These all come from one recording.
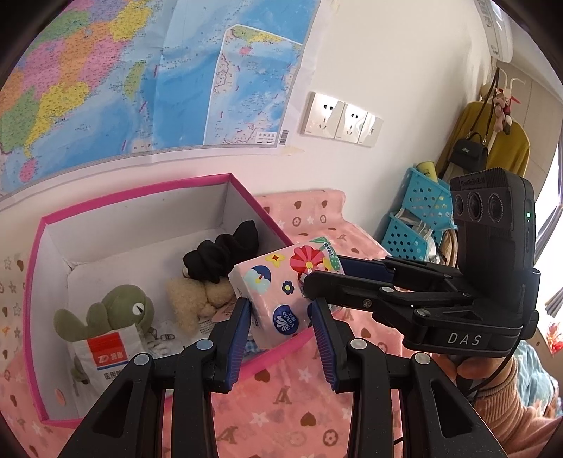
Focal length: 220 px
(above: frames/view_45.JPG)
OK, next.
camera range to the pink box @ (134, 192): 22.5 centimeters
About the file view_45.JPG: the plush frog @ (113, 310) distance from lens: 15.7 centimeters
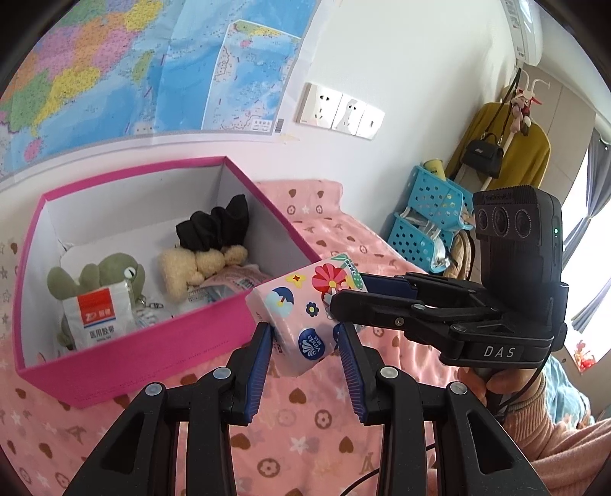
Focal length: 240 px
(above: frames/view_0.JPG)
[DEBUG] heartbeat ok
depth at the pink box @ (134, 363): 13.3 centimeters
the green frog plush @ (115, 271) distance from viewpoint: 17.9 centimeters
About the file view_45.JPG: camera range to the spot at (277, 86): 26.5 centimeters
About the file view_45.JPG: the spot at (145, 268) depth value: 26.8 centimeters
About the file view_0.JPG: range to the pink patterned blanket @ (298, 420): 20.3 centimeters
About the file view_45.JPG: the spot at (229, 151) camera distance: 30.6 centimeters
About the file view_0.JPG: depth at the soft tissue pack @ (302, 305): 12.3 centimeters
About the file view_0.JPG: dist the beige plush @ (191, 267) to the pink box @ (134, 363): 13.4 centimeters
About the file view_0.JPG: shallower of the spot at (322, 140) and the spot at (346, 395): the spot at (346, 395)
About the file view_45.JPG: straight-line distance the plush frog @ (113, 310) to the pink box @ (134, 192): 15.1 centimeters
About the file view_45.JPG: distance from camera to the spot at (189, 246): 32.1 centimeters
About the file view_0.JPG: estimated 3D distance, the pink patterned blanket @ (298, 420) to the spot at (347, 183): 56.2 centimeters
